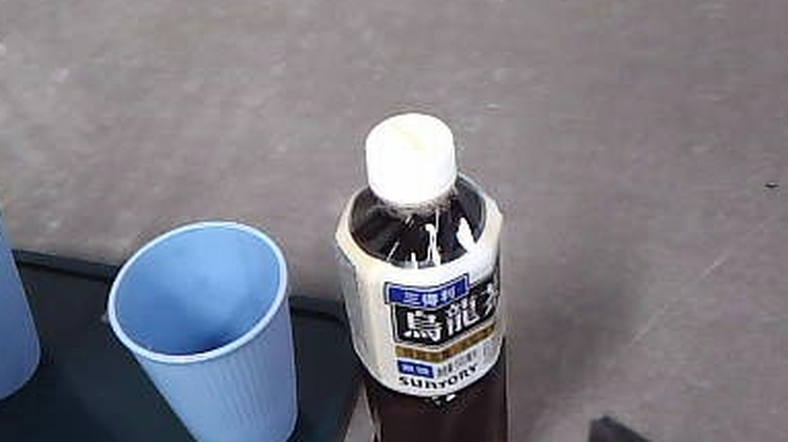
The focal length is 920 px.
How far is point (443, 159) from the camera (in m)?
0.32
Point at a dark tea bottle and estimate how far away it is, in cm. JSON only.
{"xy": [420, 231], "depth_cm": 32.4}
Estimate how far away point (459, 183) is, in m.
0.34
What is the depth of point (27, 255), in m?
0.60
